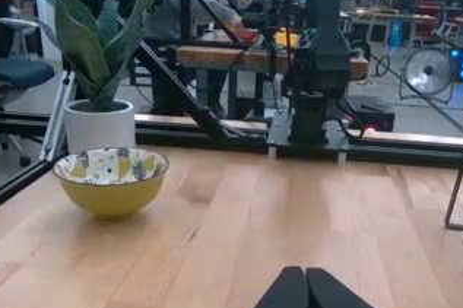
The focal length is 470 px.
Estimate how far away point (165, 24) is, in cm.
190.8
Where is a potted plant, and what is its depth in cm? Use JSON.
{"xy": [98, 44], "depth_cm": 60.8}
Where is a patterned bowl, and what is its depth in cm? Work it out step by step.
Pixel: (111, 184)
Edges: (62, 183), (161, 183)
Size in the image = 161 − 62 = 99 px
Actual size ≈ 10.3 cm
Depth = focal length × actual size / size in the image = 470 × 10.3 / 99 = 48.9 cm
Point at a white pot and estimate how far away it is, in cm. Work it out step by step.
Pixel: (95, 129)
Edges: (64, 126), (135, 126)
Size in the image = 135 − 64 = 71 px
Actual size ≈ 9.5 cm
Depth = focal length × actual size / size in the image = 470 × 9.5 / 71 = 62.9 cm
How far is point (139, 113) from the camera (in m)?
0.860
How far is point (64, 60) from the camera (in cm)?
65.5
